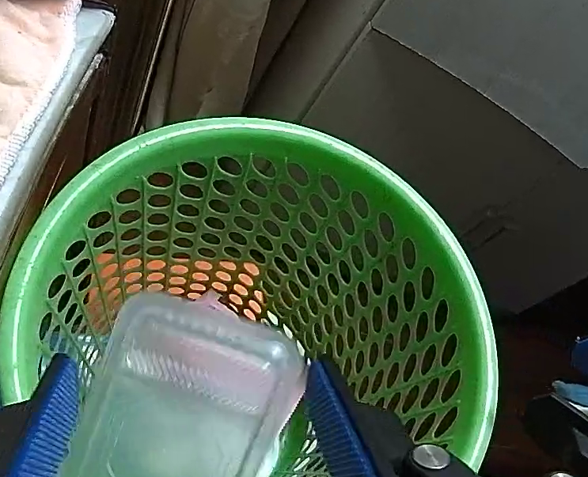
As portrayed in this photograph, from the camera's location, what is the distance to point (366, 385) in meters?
0.37

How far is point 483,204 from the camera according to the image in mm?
706

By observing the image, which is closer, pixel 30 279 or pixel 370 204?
pixel 30 279

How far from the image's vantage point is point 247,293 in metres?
0.44

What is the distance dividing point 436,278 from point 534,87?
33.8 centimetres

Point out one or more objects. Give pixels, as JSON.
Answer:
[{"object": "clear plastic container", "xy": [183, 440]}, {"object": "green mesh basket", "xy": [428, 258]}]

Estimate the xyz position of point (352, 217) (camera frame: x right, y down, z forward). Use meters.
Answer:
(0.040, -0.014, 0.332)

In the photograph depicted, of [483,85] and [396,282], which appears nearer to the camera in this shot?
[396,282]

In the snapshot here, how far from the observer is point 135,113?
352mm

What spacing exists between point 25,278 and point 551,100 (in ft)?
1.86

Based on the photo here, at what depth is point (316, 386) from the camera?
0.11 metres

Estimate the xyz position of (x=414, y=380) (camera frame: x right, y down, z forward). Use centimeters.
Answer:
(8.4, 9.3, 31.3)

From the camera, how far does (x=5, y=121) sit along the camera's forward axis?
0.17 m

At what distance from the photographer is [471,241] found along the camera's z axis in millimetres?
796

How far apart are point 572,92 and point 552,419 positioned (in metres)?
0.48

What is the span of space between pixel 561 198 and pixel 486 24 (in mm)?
341

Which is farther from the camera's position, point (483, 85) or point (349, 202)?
point (483, 85)

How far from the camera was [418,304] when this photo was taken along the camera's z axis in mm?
320
